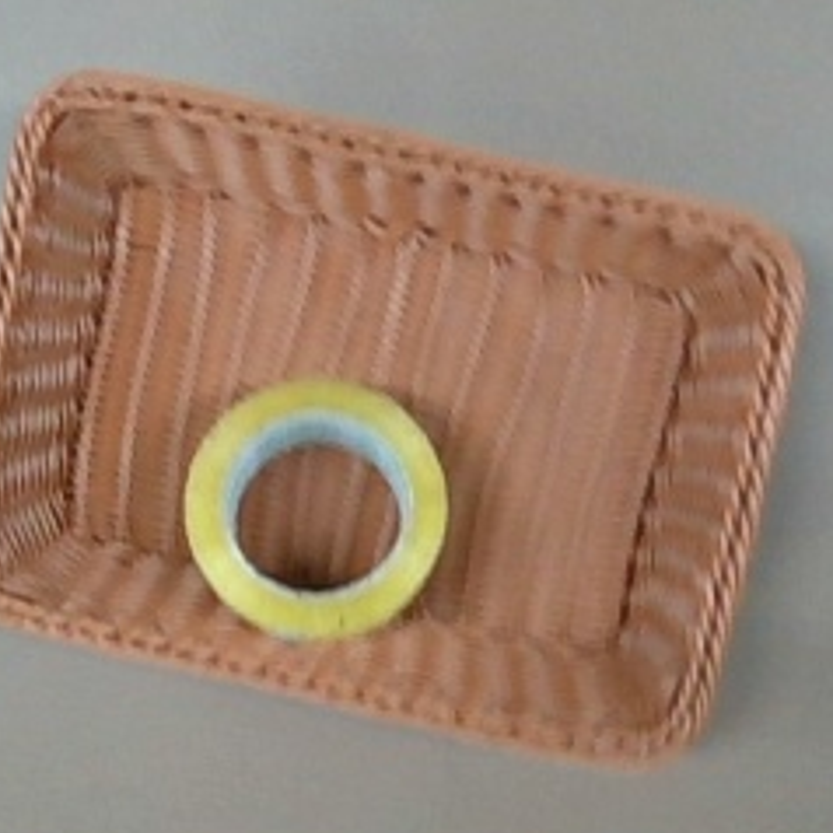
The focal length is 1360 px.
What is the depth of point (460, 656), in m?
0.56
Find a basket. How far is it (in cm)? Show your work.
Pixel: (201, 246)
Edge pixels: (304, 695), (430, 146)
Span in pixels = √((430 - 304)² + (695 - 146)²) = 563 px
Physical span ≈ 22.1 cm
Distance from the camera = focal length × physical span / span in pixels = 1360 × 22.1 / 563 = 53.4 cm
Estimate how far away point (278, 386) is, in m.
0.54
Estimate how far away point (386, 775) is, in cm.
59.0
